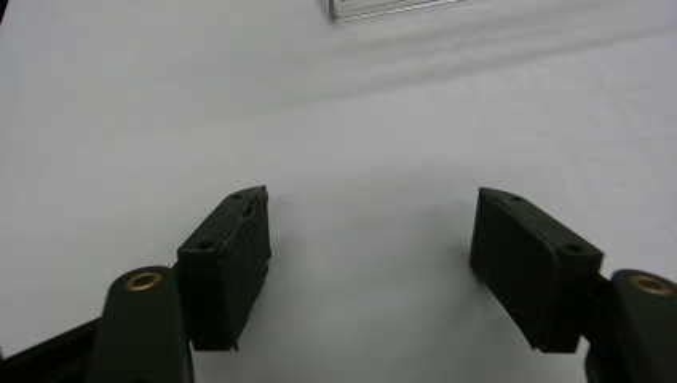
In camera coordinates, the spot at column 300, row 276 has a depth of 10.5 cm.
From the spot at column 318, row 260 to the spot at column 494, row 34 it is 14.0 cm.
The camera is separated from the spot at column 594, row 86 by 15.4 cm.
